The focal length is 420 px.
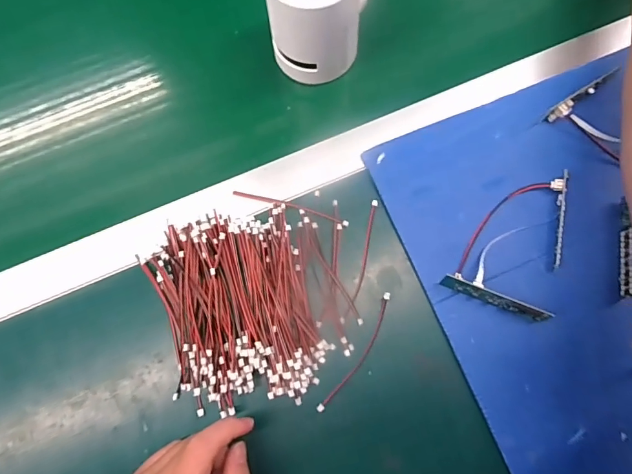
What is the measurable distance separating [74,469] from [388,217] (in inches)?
12.44

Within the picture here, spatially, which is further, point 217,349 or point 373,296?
point 373,296

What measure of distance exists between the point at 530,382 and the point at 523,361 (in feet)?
0.053

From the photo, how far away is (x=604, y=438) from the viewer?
1.024 feet

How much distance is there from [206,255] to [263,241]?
0.152 ft

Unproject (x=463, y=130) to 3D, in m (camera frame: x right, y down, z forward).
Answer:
(0.134, -0.097, 0.382)

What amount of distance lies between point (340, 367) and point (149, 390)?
0.503ft

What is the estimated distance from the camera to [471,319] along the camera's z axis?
0.334 metres

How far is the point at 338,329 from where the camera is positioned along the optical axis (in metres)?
0.338

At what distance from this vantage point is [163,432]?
0.325 m

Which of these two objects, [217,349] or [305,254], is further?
[305,254]

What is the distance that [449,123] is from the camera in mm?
383

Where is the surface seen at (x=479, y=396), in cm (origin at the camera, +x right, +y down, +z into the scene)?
(12.5, 12.3, 32.2)

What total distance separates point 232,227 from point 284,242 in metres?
0.044

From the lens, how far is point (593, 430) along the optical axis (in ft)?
1.030

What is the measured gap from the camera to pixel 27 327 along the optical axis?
33.9 centimetres

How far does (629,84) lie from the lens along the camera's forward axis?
316 millimetres

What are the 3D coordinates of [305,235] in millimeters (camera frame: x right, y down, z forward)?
(-9, -1, 359)

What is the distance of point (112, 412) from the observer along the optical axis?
0.329 meters
